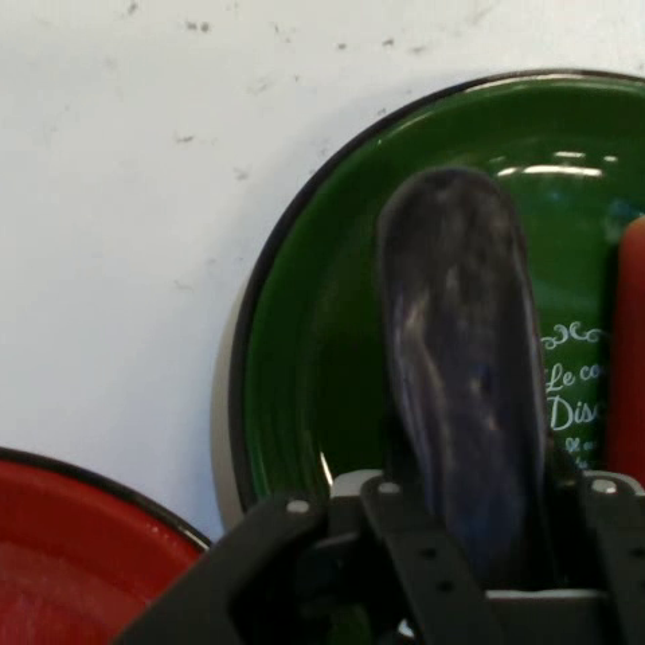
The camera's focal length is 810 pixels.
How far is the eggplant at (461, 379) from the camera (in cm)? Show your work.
True size ≈ 3.1 cm
Endpoints: (391, 388), (542, 370)
Apparent size = sqrt((542 - 391)^2 + (388 - 370)^2) = 152 px
Distance from the camera = focal length * true size / apparent size = 810 * 3.1 / 152 = 16.5 cm
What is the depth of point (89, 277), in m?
0.28
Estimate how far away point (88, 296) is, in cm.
27.3
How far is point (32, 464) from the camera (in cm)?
21.8
